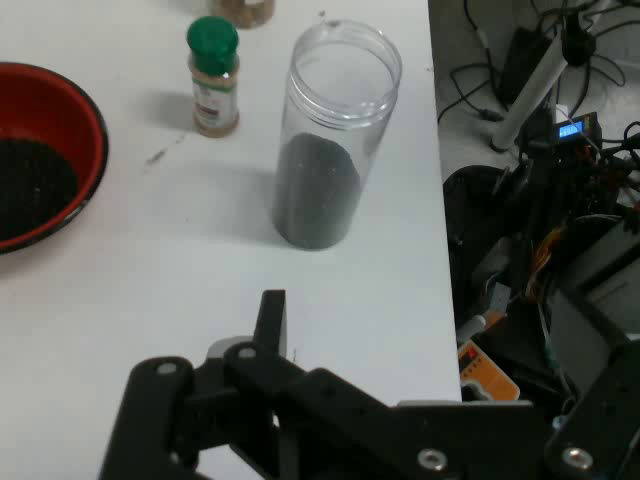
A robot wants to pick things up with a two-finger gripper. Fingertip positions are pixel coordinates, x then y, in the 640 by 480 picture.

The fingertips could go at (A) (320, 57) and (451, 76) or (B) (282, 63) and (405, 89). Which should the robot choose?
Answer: B

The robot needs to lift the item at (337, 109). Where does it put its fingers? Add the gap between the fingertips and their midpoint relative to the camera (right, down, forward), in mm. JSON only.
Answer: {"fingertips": [[269, 83], [408, 115]], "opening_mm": 83, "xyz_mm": [11, -81, 352]}

